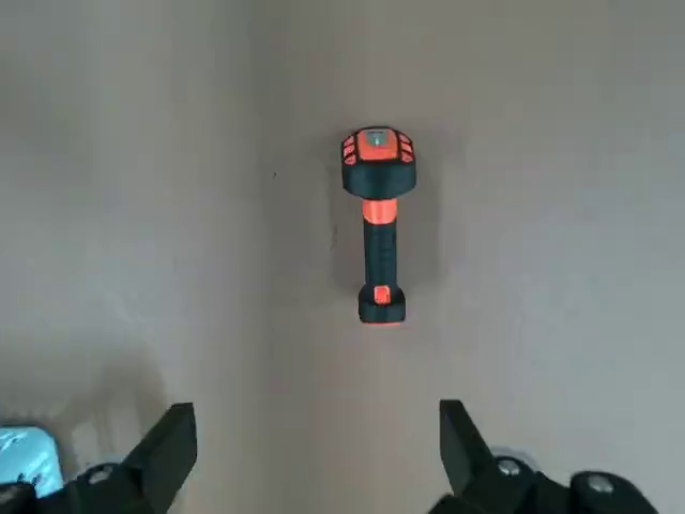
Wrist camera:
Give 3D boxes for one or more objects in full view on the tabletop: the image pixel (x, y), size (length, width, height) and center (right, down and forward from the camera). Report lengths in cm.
- black orange barcode scanner: [378, 163], [18.8, 6.5, 8.7], [3.6, -3.3, 41.1] cm

